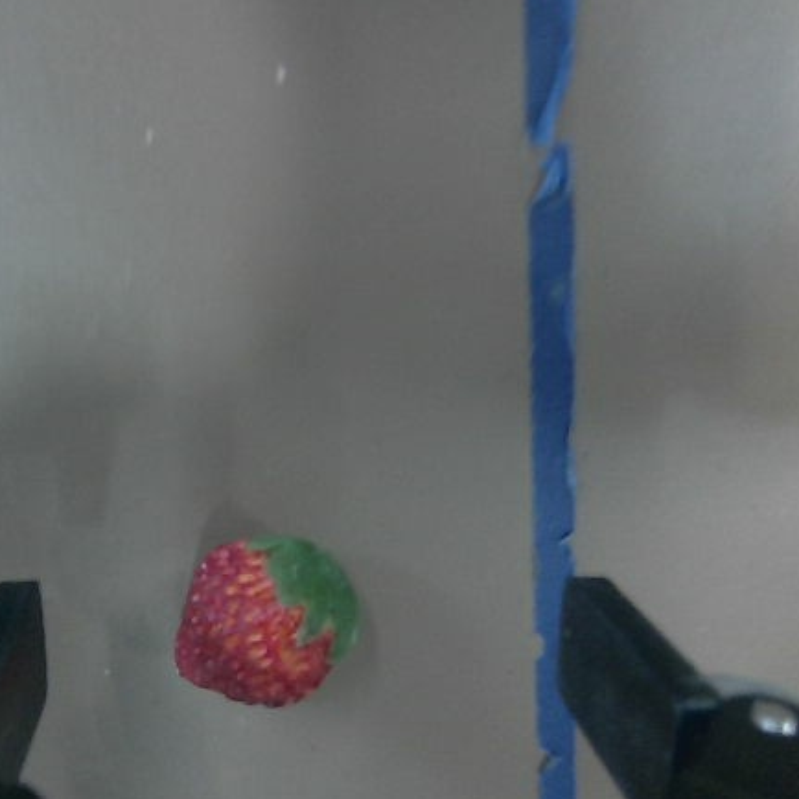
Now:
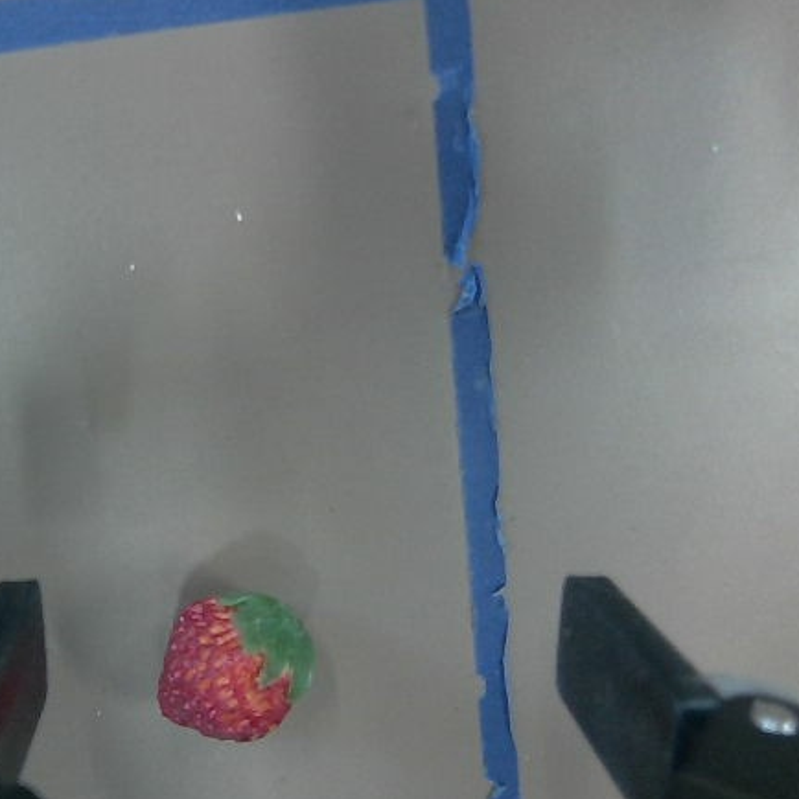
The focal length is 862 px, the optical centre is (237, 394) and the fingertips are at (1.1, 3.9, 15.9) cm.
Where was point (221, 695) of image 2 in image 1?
[252, 654]
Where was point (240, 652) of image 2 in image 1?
[274, 604]
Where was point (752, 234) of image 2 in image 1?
out of view
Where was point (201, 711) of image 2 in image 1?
[227, 672]
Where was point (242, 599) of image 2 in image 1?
[275, 543]
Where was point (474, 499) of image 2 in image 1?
[543, 431]
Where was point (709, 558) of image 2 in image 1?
out of view
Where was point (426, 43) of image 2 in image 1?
out of view
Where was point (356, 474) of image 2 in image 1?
[408, 400]
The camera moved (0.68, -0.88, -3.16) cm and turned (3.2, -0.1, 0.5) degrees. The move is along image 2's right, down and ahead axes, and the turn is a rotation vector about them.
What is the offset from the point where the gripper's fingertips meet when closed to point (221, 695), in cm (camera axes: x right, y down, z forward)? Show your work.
Match in image 1: (252, 654)
Lens distortion: small
With the camera's turn undone = (252, 654) rotated by (-3.2, 0.1, -0.5) degrees = (256, 707)
Shift in x = 256 − 221 = 35 px
Pixels from centre = 256 − 237 = 19 px
Depth = (focal length × move right − pixels from centre × move ahead) ÷ shift = (862 × 0.68 − 19 × (-3.16)) ÷ 35 = (586.16 − (-60.04)) ÷ 35 = 646.2 ÷ 35 = 18.5 cm
Right of the camera = (x − centre x) × depth ÷ focal length = (221 − 237) × 18.5 ÷ 862 = -0.3 cm
Down from the camera = (y − centre y) × depth ÷ focal length = (695 − 394) × 18.5 ÷ 862 = 6.5 cm
Offset = (right, down, depth) − fingertips = (-0.3, 6.5, 18.5) − (1.1, 3.9, 15.9) = (-1.4, 2.6, 2.6) cm
If I closed now, would that point be between the fingertips? no
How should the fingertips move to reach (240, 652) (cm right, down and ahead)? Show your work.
Match in image 1: (274, 604)
Lens distortion: small
With the camera's turn undone = (274, 604) rotated by (-3.2, 0.1, -0.5) degrees = (278, 655)
Shift in x = 278 − 240 = 38 px
Pixels from centre = 278 − 237 = 41 px
Depth = (focal length × move right − pixels from centre × move ahead) ÷ shift = (862 × 0.68 − 41 × (-3.16)) ÷ 38 = (586.16 − (-129.56)) ÷ 38 = 715.72 ÷ 38 = 18.8 cm
Right of the camera = (x − centre x) × depth ÷ focal length = (240 − 237) × 18.8 ÷ 862 = 0.1 cm
Down from the camera = (y − centre y) × depth ÷ focal length = (652 − 394) × 18.8 ÷ 862 = 5.6 cm
Offset = (right, down, depth) − fingertips = (0.1, 5.6, 18.8) − (1.1, 3.9, 15.9) = (-1.0, 1.7, 2.9) cm
If I closed now, would that point be between the fingertips? no
